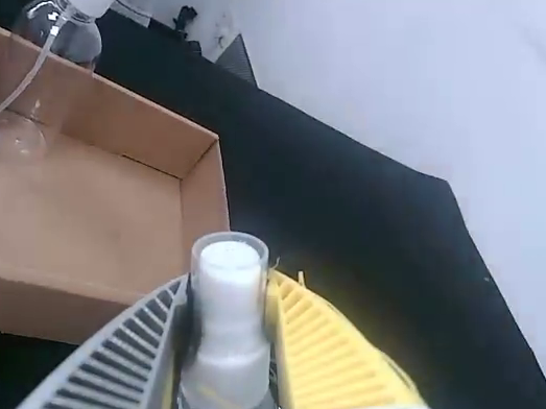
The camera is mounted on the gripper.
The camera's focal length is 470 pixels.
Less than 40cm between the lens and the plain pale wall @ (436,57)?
Nope.
